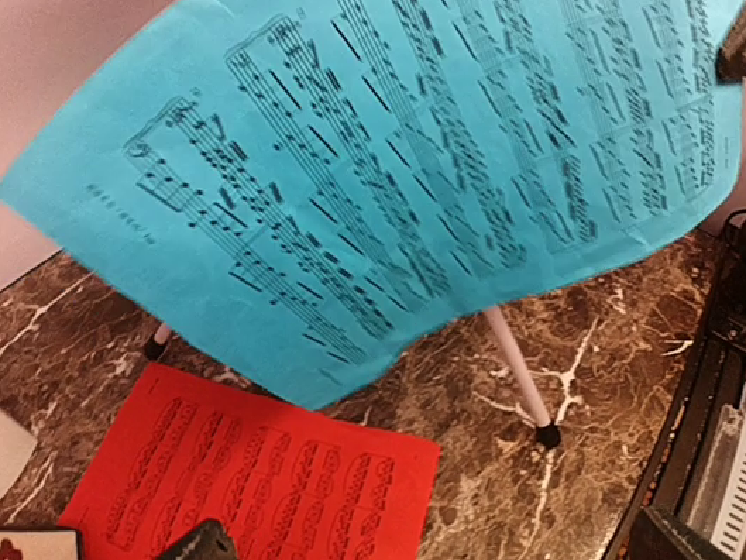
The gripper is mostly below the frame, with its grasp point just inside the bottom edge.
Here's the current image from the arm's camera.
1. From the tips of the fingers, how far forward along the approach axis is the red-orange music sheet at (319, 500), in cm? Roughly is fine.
Around 20 centimetres to go.
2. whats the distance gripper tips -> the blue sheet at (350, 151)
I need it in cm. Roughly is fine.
The blue sheet at (350, 151) is 13 centimetres away.
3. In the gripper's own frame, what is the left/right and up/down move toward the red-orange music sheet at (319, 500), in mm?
The gripper should go 89 millimetres to the left and 212 millimetres down.
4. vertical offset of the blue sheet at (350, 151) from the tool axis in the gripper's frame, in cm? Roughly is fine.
The gripper's vertical error to the blue sheet at (350, 151), expressed in its own frame, is 6 centimetres up.
